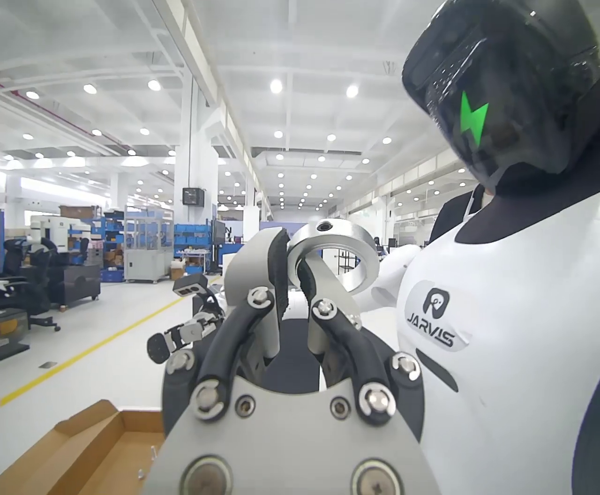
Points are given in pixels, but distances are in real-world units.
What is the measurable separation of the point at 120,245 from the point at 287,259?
7.129m

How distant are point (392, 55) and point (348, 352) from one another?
21.027 ft

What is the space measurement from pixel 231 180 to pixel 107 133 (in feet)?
12.258

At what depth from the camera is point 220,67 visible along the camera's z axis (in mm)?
4815

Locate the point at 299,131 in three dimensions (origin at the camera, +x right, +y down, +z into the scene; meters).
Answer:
(0.219, -3.612, 6.716)

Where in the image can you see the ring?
(333, 256)

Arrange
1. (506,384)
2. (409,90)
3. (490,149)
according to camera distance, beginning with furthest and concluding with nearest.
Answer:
(409,90) → (490,149) → (506,384)

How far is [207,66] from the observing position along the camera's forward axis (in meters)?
4.658

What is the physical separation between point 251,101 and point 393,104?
12.131ft

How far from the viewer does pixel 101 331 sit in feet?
8.970

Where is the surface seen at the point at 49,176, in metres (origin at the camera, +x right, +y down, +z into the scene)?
(-7.463, -2.261, 6.340)

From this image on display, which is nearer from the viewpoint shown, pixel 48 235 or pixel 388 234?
pixel 48 235

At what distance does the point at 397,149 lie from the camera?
23.833ft

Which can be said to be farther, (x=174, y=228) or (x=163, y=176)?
(x=163, y=176)

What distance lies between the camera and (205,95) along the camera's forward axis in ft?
16.728

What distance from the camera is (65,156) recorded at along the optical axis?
6.470 m

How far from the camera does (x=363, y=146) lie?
7.206 m

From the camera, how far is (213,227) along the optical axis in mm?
6633
